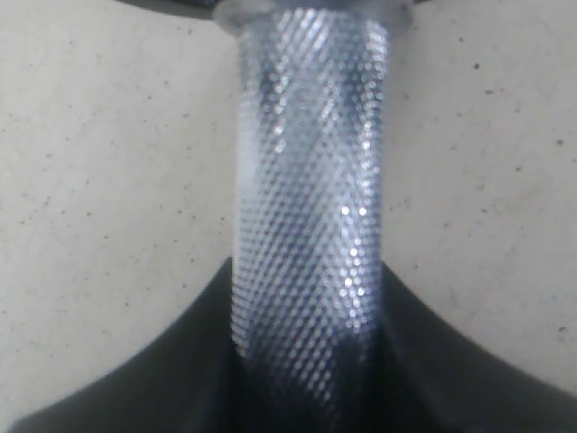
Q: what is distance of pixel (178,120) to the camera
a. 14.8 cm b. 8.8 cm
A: a. 14.8 cm
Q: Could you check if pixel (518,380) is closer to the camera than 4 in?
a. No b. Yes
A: b. Yes
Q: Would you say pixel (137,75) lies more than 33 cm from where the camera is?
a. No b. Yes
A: a. No
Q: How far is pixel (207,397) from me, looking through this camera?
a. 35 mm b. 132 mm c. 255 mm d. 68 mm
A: d. 68 mm
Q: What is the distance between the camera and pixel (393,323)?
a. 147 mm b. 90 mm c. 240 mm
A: b. 90 mm
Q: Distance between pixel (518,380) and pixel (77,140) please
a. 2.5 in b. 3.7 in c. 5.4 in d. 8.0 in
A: c. 5.4 in
